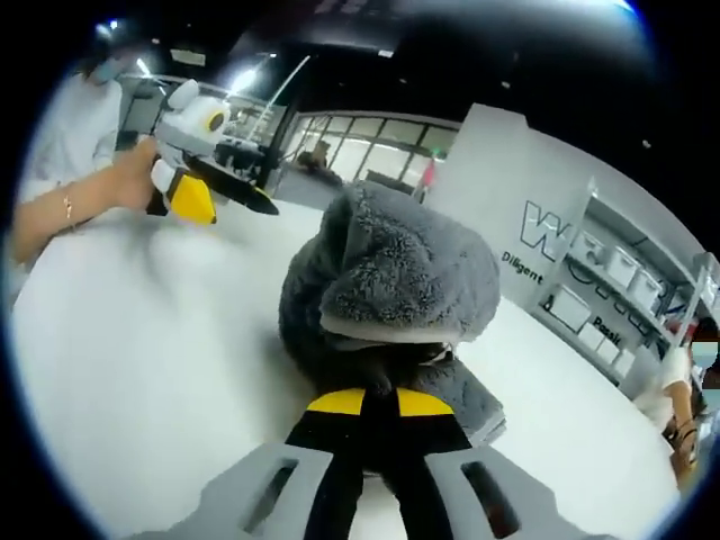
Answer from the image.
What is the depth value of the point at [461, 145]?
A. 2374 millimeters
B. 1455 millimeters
A
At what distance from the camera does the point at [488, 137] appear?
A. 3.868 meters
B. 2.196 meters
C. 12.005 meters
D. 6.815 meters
B
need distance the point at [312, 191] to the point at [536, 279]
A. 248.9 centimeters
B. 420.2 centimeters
A
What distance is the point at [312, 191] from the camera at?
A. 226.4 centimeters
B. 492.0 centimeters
A
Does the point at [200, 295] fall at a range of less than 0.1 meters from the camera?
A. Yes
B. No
B
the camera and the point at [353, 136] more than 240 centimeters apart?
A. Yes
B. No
A
